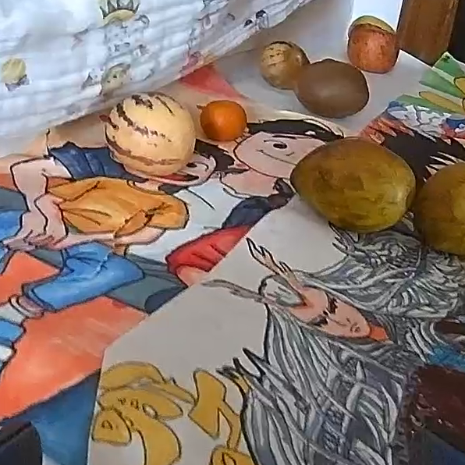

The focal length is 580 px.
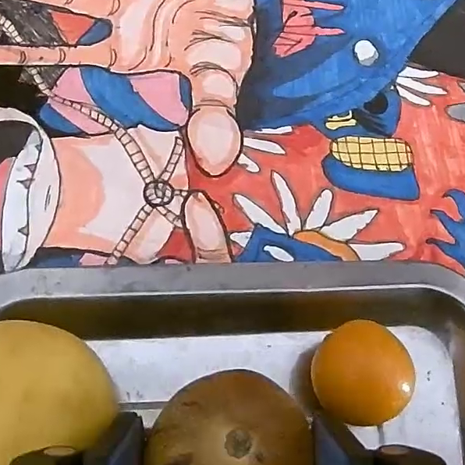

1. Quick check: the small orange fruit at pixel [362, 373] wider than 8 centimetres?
Nope
